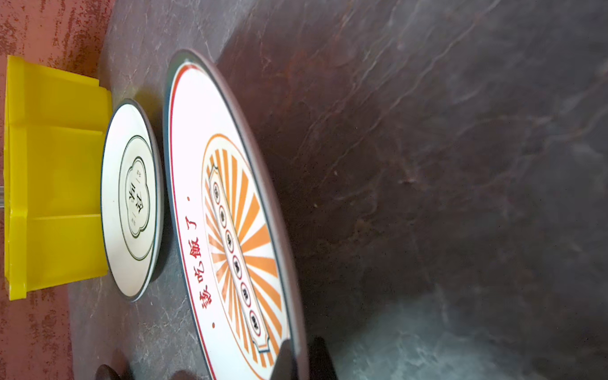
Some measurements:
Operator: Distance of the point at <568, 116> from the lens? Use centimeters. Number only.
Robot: 8.0
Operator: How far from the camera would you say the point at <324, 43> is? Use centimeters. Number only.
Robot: 13.6
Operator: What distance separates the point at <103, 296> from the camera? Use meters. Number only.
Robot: 0.429
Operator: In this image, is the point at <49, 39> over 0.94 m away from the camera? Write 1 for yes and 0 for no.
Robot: 0
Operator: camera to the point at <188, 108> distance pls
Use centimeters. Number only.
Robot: 16.3
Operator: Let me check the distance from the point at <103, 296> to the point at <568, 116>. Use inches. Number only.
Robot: 20.7
